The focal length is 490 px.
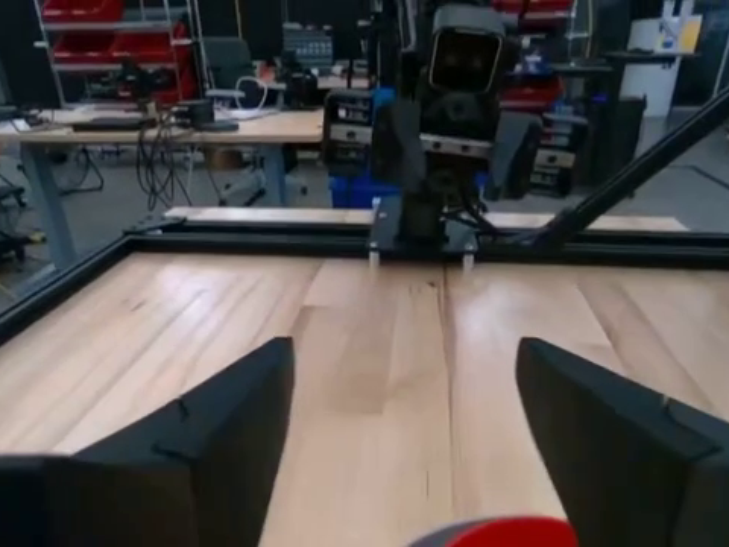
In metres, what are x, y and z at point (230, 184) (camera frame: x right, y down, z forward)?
(-0.920, -0.607, 3.369)

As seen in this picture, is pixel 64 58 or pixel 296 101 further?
pixel 64 58

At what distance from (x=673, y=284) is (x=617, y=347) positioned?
0.164 metres

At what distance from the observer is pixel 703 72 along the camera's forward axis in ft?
11.368

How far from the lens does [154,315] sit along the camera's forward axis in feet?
1.574

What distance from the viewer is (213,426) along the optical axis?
2.60 inches

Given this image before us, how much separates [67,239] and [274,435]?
3065mm

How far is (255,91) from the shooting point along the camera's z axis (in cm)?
275.0

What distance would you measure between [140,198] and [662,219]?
363.3cm

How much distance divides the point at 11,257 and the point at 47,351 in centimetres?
288.1

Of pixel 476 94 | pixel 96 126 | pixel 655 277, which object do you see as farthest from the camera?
pixel 96 126

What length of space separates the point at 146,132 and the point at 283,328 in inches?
69.76

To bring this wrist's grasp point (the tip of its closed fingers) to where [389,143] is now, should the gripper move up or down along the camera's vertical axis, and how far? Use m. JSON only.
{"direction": "up", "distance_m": 0.107}

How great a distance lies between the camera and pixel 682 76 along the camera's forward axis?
3491 mm

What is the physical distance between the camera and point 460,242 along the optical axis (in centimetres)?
57.4

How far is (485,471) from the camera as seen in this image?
297 millimetres

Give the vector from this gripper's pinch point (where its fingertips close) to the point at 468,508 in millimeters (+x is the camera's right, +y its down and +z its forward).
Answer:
(48, 112, 164)

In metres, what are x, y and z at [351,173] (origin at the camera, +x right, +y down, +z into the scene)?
(-0.010, -0.074, 0.370)

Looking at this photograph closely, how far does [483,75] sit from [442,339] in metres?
0.217

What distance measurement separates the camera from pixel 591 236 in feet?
1.966

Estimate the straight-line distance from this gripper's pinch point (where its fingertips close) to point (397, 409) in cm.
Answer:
25.3

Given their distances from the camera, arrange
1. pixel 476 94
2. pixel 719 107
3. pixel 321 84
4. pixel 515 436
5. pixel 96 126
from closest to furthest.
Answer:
1. pixel 515 436
2. pixel 476 94
3. pixel 719 107
4. pixel 96 126
5. pixel 321 84

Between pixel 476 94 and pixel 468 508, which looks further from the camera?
pixel 476 94

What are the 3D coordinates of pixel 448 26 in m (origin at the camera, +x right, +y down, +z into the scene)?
(0.055, -0.162, 0.324)

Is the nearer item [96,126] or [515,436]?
[515,436]

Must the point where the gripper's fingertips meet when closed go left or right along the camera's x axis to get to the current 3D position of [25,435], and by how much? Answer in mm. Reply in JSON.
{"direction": "left", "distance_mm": 242}

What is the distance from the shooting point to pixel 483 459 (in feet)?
1.005
